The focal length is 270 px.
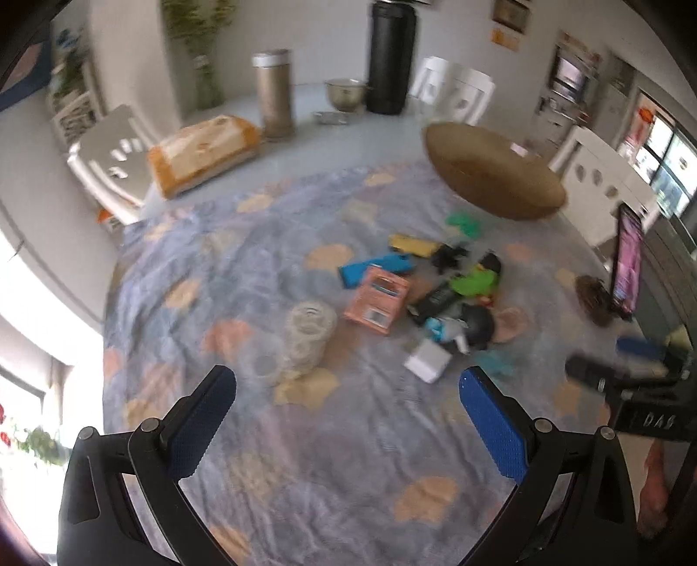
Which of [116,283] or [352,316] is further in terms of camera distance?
[116,283]

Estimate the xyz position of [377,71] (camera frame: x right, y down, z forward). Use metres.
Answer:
(0.076, -0.534, 0.484)

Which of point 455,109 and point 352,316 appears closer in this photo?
point 352,316

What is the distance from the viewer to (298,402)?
20.8 centimetres

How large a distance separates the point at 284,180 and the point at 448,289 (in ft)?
0.945

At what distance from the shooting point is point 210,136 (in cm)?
35.2

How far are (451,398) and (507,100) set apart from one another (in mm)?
1689

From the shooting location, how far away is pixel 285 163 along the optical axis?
41.5 centimetres

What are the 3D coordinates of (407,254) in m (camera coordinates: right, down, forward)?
(0.068, -0.041, 0.291)

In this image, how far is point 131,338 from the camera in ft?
0.739

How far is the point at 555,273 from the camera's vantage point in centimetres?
30.2

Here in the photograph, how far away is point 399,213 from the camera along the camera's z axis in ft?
1.135

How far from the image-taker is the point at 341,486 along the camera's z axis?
17.0 cm

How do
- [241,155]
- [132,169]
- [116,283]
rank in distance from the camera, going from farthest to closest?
[132,169] → [241,155] → [116,283]

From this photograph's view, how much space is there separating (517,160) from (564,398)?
0.433 metres

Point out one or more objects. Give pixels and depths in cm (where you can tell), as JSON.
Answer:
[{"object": "clear gear-wheel case", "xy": [305, 338]}, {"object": "small clear cup", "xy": [266, 366]}, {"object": "pink box", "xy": [377, 300], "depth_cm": 24.1}, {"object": "black bar", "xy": [436, 300], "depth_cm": 25.8}, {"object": "blue lighter", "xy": [375, 267], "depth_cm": 25.5}, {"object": "yellow lighter", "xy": [412, 246], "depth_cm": 30.0}]

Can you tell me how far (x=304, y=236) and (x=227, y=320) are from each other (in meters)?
0.134

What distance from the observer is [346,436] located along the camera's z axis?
0.194m
